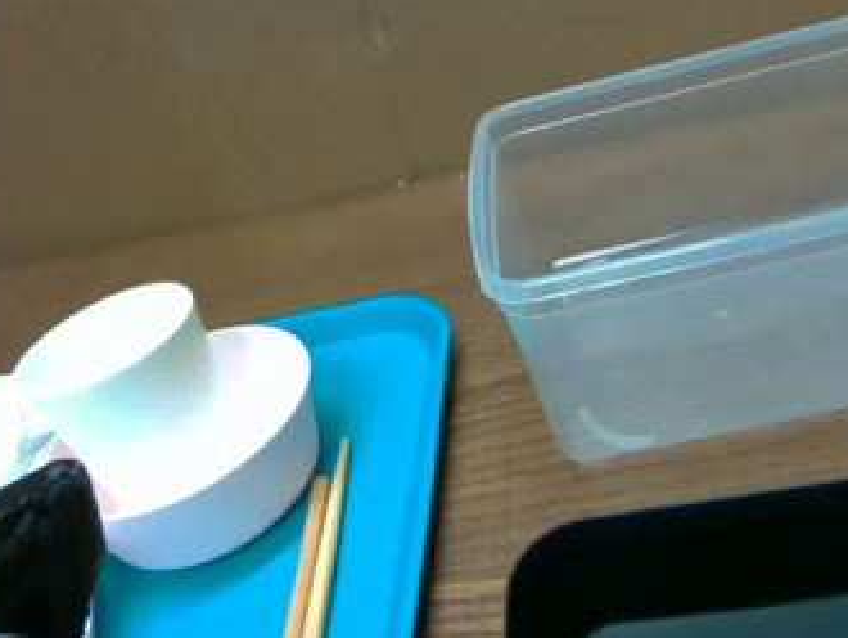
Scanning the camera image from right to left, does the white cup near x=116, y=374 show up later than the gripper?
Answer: yes
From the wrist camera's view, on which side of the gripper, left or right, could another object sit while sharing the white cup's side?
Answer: left
